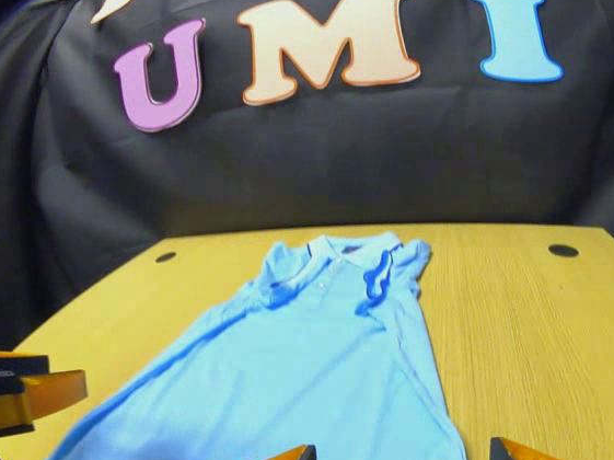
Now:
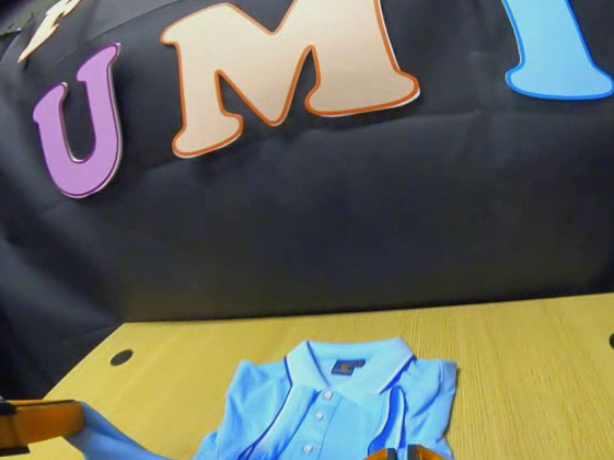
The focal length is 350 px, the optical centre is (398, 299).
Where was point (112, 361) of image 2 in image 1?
[156, 260]
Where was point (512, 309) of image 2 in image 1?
[477, 227]
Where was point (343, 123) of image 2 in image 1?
[366, 90]
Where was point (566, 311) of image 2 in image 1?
[518, 231]
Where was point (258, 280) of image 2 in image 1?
[290, 198]
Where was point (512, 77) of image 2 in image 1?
[485, 65]
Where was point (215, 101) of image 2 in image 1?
[277, 68]
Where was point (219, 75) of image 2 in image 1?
[282, 51]
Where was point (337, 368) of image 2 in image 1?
[345, 250]
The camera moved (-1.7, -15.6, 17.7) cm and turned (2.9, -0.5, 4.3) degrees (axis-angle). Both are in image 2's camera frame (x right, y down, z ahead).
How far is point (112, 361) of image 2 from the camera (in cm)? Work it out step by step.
Match in image 1: (156, 260)
Lens distortion: too large to triangulate
Depth by eye ≈ 46.7 cm
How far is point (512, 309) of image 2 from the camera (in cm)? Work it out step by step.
Match in image 1: (477, 227)
Lens distortion: too large to triangulate
Depth by eye ≈ 50.0 cm
